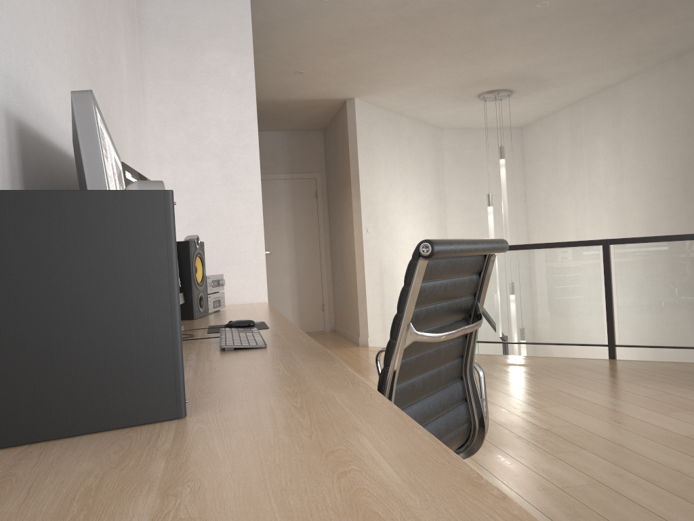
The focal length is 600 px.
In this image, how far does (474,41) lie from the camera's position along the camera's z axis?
16.4 feet

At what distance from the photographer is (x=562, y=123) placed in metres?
7.63

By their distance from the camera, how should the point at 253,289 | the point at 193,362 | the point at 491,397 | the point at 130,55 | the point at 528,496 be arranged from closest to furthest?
the point at 193,362 < the point at 528,496 < the point at 130,55 < the point at 253,289 < the point at 491,397

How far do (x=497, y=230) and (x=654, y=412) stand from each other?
5.34m

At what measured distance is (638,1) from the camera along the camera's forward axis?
436cm

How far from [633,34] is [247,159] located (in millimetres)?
3658

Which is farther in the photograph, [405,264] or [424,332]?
[405,264]

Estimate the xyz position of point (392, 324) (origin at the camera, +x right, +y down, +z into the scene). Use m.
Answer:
(0.09, 0.13, 1.22)

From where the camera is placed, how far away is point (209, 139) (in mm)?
3284

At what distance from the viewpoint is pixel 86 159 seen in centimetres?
103

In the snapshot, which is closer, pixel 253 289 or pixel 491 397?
pixel 253 289

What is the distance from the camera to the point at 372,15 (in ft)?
14.2

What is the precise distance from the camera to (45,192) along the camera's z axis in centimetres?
78

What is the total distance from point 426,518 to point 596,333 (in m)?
5.05

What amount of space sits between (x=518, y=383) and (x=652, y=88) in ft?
11.9

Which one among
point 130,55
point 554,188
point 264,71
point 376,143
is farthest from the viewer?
point 554,188

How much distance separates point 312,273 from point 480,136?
10.1 ft

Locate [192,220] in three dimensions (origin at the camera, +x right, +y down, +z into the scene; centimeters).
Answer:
(-84, -22, 326)

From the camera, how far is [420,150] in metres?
7.82

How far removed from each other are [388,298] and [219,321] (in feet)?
15.4

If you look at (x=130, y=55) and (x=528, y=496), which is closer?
(x=528, y=496)

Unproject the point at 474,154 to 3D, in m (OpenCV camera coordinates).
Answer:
(1.81, -1.50, 8.50)

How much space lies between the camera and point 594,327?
509cm
